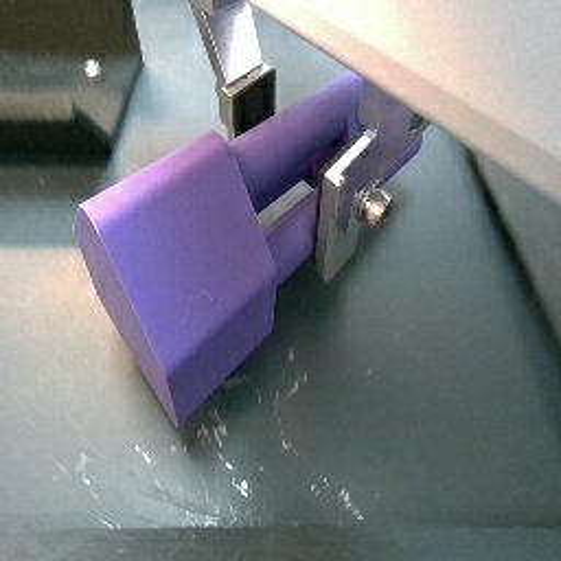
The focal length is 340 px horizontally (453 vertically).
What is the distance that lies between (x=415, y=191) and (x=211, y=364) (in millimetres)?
134

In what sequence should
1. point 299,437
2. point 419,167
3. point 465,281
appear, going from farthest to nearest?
point 419,167 → point 465,281 → point 299,437

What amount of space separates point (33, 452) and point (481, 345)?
17.3 cm

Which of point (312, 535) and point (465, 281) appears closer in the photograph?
point (312, 535)

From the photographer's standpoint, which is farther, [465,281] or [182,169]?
[465,281]

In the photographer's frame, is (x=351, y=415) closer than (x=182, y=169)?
No

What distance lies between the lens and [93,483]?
11.3 cm

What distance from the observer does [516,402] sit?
0.428ft

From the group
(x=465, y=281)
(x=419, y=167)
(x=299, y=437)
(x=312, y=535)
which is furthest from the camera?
(x=419, y=167)

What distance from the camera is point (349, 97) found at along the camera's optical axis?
15.1 cm

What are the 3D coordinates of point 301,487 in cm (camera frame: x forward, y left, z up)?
(11.4, -0.9, -5.2)

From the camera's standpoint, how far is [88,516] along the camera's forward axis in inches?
4.26

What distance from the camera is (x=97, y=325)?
141mm

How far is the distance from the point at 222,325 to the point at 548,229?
0.146 m

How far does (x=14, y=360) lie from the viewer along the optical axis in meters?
0.132

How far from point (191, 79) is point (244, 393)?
0.572 feet

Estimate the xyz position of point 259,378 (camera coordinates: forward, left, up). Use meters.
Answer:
(0.132, 0.006, -0.028)

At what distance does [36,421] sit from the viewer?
0.121 meters

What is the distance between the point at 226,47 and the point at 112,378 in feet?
0.354

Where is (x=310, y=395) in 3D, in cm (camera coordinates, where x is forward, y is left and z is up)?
(12.9, -1.4, -3.3)

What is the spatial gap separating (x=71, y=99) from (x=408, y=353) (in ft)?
0.708

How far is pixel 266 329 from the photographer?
0.132 m

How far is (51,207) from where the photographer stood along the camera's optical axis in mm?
172
